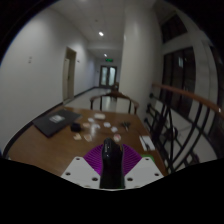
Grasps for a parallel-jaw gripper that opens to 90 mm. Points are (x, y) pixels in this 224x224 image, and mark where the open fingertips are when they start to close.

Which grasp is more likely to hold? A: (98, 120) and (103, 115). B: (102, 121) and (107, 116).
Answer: A

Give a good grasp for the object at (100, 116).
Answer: [[93, 117], [105, 118]]

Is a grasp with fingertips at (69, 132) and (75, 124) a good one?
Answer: Yes

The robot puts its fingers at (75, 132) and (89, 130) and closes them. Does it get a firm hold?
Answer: No

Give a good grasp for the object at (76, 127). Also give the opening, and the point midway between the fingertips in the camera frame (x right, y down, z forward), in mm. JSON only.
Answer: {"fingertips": [[69, 127], [82, 130]], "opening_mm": 77, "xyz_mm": [-190, 90, 423]}

